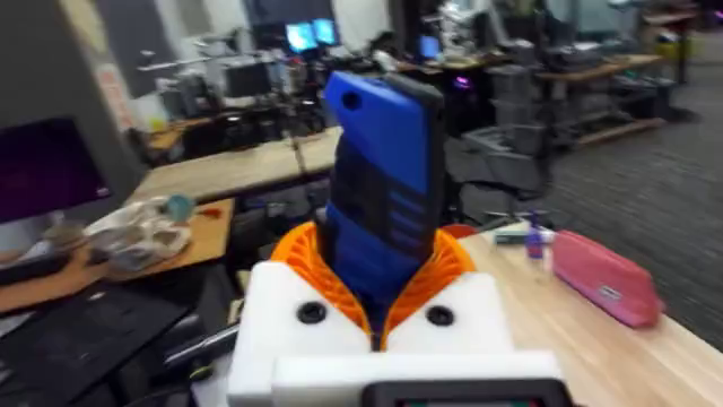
From the lens, point (48, 228) is about 173cm away.
Point (10, 248) lies at roughly 174cm from the camera.
Of the pair point (450, 213) and point (345, 57), the one farther out is point (345, 57).
Along the camera's viewing axis, point (689, 118) is 454cm out.
The distance between the lens and point (180, 66) is 453cm.
A straight line from point (345, 57) to point (450, 213) would be 390cm long.
The distance between the lens and point (261, 36) is 512cm.
